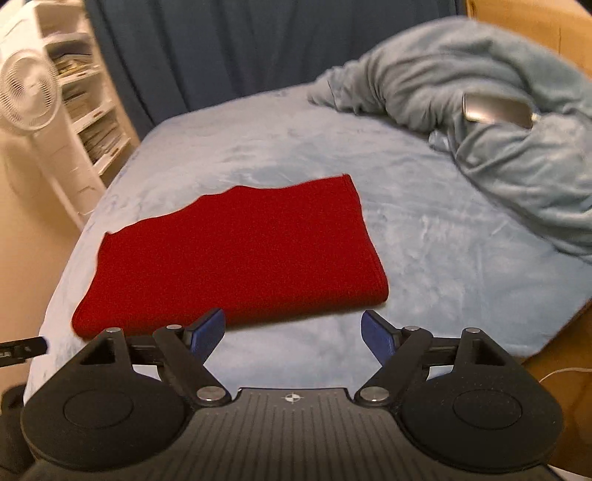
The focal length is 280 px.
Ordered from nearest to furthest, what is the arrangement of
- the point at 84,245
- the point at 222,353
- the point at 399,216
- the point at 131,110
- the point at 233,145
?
the point at 222,353 → the point at 399,216 → the point at 84,245 → the point at 233,145 → the point at 131,110

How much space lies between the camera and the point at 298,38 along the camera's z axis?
112.6cm

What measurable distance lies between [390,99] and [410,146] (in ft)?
0.577

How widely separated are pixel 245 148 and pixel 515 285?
778mm

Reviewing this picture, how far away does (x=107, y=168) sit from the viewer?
1099 mm

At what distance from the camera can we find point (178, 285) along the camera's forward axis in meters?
0.391

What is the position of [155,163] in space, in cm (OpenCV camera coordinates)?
(-51.5, -31.9, 89.5)

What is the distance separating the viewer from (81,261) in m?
0.543

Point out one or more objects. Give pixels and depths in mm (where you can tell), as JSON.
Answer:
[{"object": "bunched grey-blue blanket", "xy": [481, 118], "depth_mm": 428}, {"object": "white fan", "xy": [29, 90]}]

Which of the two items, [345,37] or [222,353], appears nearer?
[222,353]

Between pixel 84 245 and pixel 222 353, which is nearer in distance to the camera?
pixel 222 353

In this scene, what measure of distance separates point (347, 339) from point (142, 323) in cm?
28.7

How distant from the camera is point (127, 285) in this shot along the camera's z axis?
1.327 ft

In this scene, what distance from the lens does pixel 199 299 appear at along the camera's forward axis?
1.202 ft

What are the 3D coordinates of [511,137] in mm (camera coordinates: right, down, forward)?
(416, -216, 376)

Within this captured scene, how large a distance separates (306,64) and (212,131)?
0.677 metres

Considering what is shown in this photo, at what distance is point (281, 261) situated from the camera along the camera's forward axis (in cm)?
39.6

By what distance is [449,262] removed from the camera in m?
0.376
